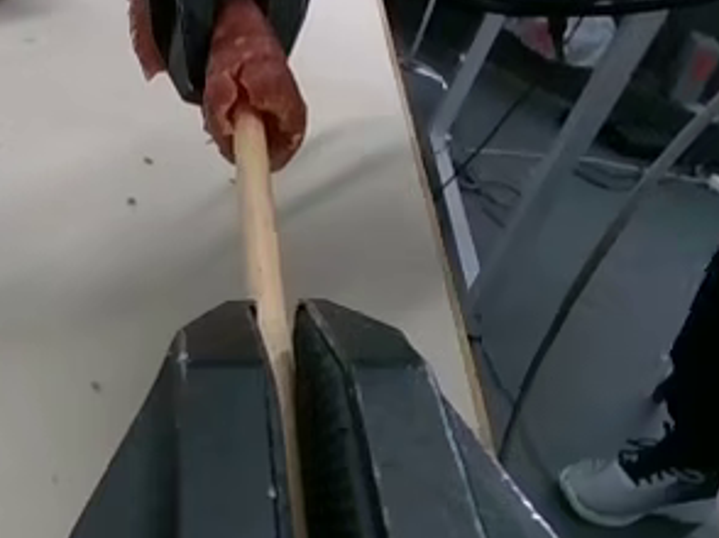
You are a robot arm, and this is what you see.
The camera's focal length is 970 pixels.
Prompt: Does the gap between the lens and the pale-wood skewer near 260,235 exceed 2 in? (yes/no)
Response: Yes

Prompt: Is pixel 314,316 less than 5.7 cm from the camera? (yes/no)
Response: No

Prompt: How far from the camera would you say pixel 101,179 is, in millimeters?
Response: Approximately 320 mm.

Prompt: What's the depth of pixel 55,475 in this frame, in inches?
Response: Its depth is about 8 in.

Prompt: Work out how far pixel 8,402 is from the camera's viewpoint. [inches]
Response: Looks like 9 in.

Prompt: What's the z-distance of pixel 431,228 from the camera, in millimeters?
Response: That's 387 mm.

